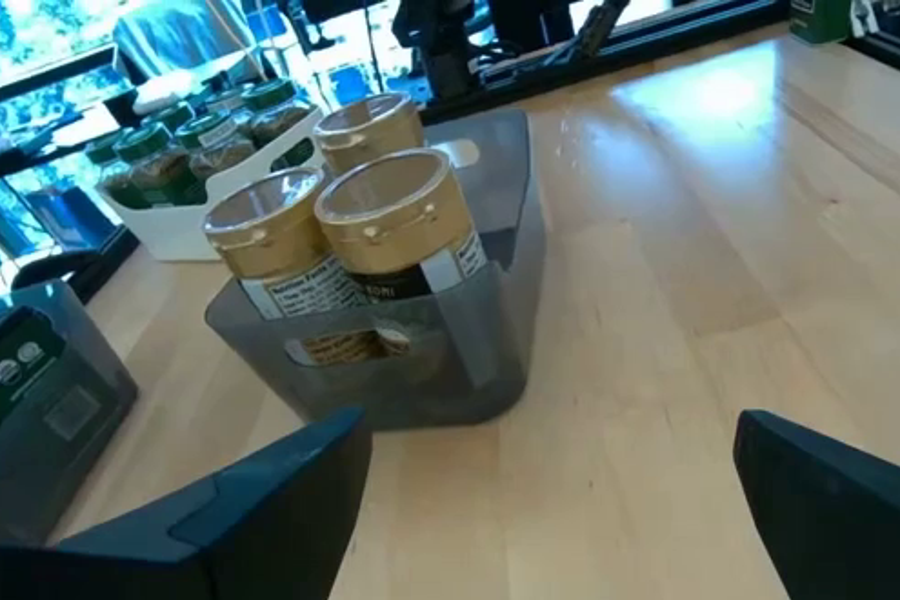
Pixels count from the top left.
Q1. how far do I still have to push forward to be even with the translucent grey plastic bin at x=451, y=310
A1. 12.9 cm

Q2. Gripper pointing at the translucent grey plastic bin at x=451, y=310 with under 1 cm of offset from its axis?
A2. no

